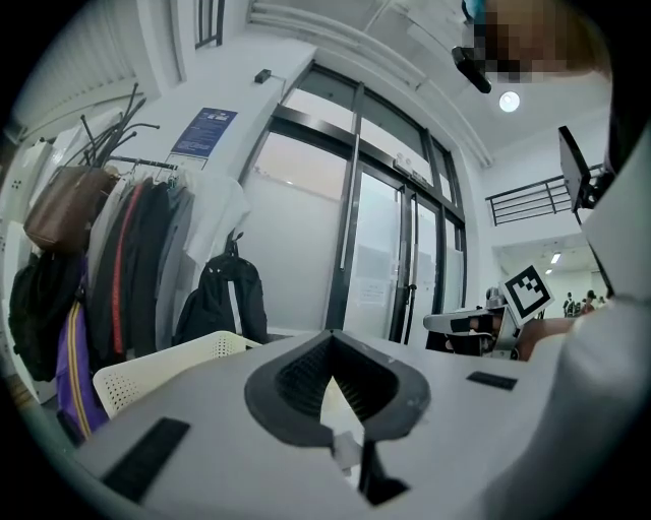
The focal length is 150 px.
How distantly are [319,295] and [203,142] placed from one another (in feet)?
4.503

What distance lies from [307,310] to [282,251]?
51.4cm

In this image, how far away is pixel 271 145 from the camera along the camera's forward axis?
1.204 m

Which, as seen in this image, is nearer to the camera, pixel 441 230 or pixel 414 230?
pixel 414 230

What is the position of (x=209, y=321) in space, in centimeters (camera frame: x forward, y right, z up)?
(38.6, -37.0, -20.1)

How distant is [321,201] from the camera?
1.336 m

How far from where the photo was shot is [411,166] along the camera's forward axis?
68.15 inches

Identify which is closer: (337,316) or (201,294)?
(201,294)

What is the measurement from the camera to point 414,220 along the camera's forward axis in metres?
1.725

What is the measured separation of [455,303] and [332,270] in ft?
7.707

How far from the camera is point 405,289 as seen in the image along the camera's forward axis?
1.575 m

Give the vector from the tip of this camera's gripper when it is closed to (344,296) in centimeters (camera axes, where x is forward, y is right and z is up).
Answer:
(116.3, 12.8, -27.7)

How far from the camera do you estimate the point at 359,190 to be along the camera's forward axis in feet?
4.783

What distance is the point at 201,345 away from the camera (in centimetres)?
28.9

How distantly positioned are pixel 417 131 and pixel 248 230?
3.621 m

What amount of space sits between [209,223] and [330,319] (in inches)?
41.75

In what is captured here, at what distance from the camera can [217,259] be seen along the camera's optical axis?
492 millimetres

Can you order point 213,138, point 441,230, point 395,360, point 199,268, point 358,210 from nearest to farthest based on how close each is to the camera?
point 395,360, point 199,268, point 213,138, point 358,210, point 441,230

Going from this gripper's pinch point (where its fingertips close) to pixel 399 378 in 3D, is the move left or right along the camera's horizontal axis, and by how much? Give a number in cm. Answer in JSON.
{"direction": "right", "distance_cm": 2.2}

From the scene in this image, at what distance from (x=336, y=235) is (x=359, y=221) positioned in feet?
0.932

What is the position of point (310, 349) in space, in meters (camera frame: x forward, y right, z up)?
(0.081, -0.010, -0.054)

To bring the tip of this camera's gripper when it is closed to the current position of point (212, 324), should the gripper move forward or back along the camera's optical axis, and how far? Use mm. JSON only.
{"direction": "forward", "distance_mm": 278}

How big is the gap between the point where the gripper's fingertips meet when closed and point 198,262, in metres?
0.654

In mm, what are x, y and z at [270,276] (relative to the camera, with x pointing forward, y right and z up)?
(1113, -439, -149)

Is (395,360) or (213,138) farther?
(213,138)

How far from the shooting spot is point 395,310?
151.8 cm

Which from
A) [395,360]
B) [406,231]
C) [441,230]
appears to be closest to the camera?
[395,360]
